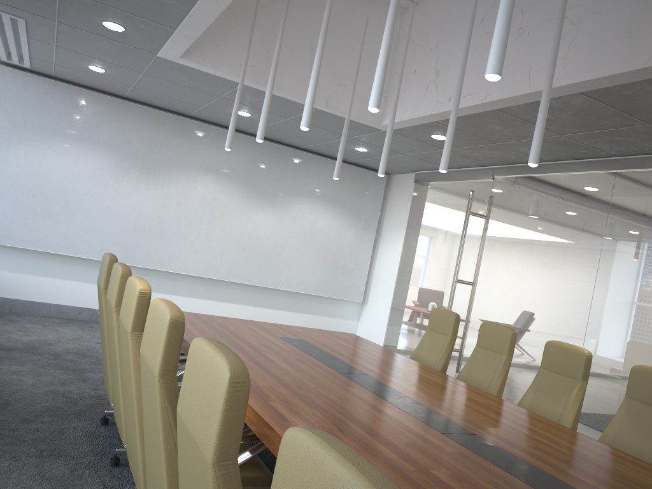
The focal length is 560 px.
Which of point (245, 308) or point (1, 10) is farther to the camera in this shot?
point (245, 308)

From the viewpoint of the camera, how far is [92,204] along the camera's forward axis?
28.0 ft

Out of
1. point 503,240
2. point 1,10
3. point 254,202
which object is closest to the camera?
point 1,10

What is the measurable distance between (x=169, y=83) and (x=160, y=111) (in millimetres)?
1725

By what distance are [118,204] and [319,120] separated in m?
3.44

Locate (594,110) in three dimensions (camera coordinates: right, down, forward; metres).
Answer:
(2.45, -1.22, 5.15)

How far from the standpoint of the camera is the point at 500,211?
8092 millimetres

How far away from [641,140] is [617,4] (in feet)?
6.18

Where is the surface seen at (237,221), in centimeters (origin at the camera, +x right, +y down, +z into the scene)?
(-150, -39, 954)

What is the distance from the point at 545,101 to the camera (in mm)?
3926

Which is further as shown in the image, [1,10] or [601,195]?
[601,195]

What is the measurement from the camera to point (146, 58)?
6.33 meters

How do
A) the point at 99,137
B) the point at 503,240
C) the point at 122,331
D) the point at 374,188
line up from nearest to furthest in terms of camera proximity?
the point at 122,331 → the point at 503,240 → the point at 99,137 → the point at 374,188

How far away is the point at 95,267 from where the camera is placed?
346 inches

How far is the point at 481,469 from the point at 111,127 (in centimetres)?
768

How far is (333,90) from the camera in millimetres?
6863

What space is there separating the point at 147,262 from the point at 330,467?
848 centimetres

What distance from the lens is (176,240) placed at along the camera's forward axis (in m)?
9.12

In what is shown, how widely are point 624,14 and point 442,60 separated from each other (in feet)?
7.35

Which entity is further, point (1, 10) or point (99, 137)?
point (99, 137)

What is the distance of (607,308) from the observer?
6.34 meters

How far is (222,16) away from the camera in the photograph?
6.20m

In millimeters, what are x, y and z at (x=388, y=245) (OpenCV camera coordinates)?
(1164, 18, 10584)
